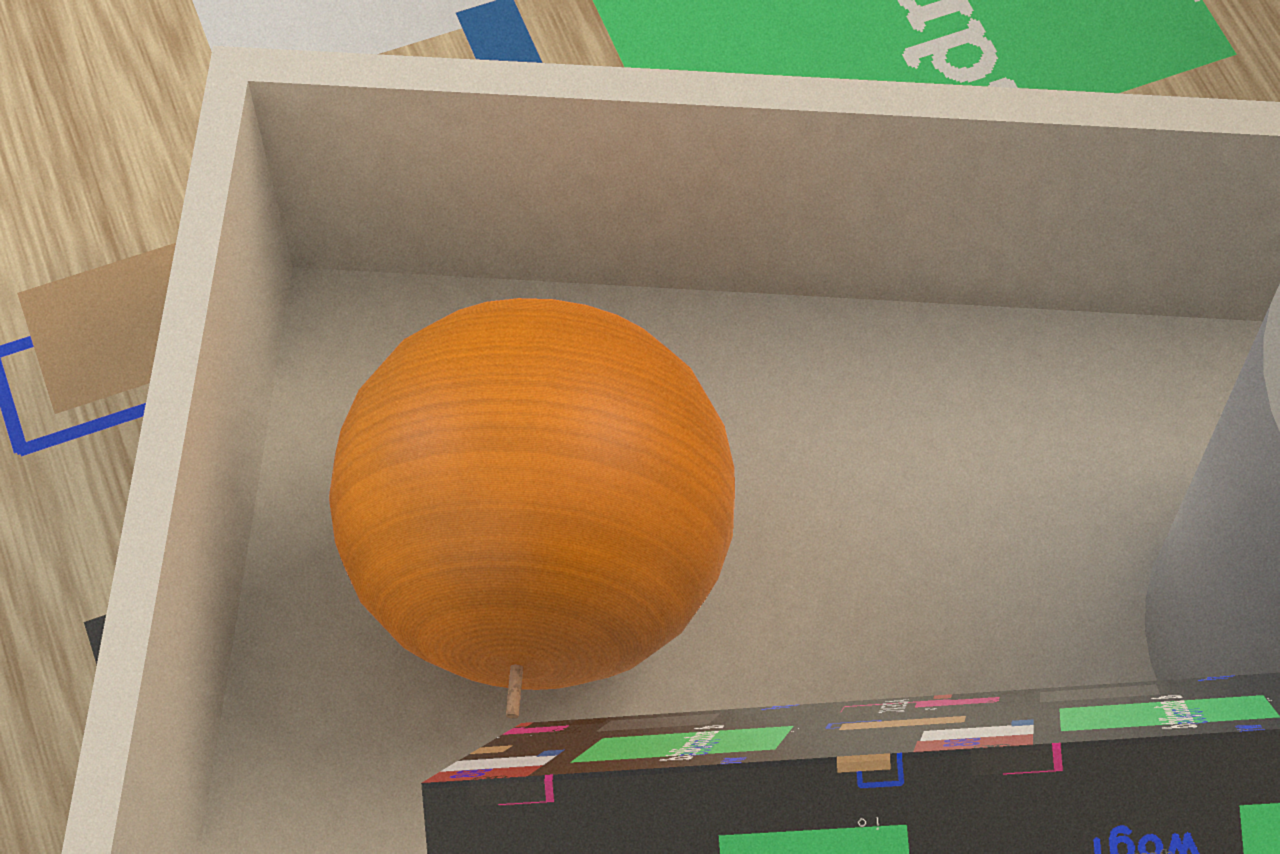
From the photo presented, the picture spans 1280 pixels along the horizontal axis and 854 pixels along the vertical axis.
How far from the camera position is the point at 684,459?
1.490ft

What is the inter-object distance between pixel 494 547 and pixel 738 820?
0.109 meters

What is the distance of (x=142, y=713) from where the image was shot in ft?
1.412

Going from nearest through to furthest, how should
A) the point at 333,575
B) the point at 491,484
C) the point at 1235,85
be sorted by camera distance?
the point at 491,484 → the point at 333,575 → the point at 1235,85

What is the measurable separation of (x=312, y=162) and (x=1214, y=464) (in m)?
0.202

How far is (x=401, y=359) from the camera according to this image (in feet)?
1.519

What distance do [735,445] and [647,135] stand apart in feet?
0.249

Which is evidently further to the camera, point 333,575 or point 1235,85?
point 1235,85

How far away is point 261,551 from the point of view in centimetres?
52.0

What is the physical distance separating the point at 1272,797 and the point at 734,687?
0.183 metres

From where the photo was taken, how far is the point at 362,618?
51.2cm

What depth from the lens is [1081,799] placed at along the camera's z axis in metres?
0.339

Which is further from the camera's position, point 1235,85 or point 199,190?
point 1235,85

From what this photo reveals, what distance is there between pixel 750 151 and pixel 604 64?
0.096 metres

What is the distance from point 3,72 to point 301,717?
0.190 meters

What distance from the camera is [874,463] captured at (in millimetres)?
530

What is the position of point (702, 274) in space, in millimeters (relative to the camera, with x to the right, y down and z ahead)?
(14, -35, 546)

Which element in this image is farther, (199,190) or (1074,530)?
(1074,530)

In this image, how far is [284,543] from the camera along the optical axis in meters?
0.521

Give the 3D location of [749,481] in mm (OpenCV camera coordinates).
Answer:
(24, 12, 528)

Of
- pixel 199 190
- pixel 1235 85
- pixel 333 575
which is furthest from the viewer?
pixel 1235 85

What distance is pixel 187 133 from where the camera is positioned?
57.6 cm

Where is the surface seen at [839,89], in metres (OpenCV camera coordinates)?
(0.041, -0.069, 0.490)
